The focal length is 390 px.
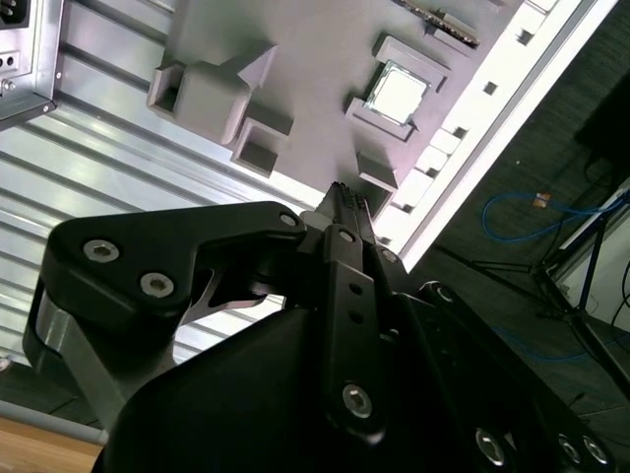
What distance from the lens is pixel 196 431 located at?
5.5 cm

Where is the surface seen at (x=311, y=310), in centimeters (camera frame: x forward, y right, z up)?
(9.1, -0.1, -1.8)

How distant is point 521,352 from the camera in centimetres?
163.9

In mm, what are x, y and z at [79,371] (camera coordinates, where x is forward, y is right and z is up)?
(74, -45, -26)

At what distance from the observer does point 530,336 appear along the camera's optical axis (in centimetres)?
159.1

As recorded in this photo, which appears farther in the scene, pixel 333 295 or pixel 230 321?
pixel 230 321

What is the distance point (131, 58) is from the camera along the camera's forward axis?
0.30 meters

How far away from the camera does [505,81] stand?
0.985ft

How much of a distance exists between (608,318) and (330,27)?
1566 millimetres

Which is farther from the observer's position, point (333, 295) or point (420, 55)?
point (420, 55)

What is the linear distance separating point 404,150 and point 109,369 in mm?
297

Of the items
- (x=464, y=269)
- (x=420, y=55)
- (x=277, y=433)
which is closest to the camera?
(x=277, y=433)

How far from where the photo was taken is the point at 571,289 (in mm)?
1287

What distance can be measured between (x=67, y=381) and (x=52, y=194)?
357mm

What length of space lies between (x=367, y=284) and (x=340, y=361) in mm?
32

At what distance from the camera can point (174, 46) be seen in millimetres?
293

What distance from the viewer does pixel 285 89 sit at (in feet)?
1.00

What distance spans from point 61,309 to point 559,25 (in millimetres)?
348

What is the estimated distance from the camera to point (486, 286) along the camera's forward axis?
1465 mm

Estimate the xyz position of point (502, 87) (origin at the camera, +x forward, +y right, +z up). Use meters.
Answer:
(0.303, 0.147, 0.115)

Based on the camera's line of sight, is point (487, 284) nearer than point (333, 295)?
No

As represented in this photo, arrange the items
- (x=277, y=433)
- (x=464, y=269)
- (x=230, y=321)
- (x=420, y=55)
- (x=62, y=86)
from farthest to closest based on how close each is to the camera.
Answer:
1. (x=464, y=269)
2. (x=230, y=321)
3. (x=62, y=86)
4. (x=420, y=55)
5. (x=277, y=433)

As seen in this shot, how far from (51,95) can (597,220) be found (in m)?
1.21
